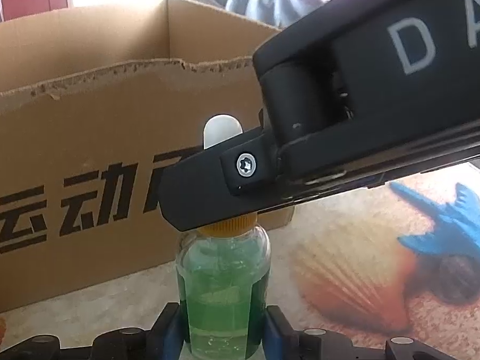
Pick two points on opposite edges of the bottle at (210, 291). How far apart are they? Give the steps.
Physical size ≈ 2.7 cm
Edges: (179, 295), (267, 284)
Apparent size = sqrt((267 - 179)^2 + (295 - 284)^2) = 89 px
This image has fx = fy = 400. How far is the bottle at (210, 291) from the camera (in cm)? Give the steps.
Distance from the camera = focal length * physical size / apparent size = 400 * 2.7 / 89 = 12.1 cm
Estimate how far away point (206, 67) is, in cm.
14.8
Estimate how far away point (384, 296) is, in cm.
19.4
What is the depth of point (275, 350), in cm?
10.4
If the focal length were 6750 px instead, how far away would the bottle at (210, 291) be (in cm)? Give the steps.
Distance from the camera = focal length * physical size / apparent size = 6750 * 2.7 / 89 = 204.8 cm
